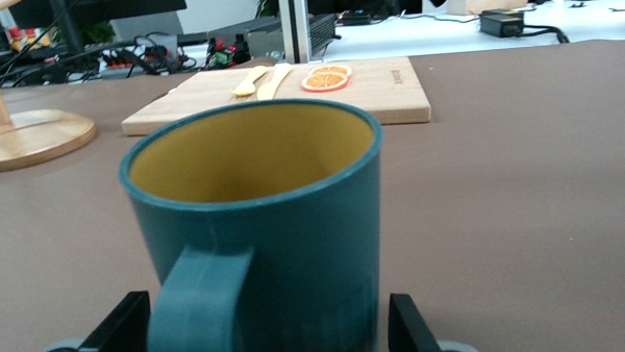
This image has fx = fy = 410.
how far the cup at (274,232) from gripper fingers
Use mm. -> 81 mm
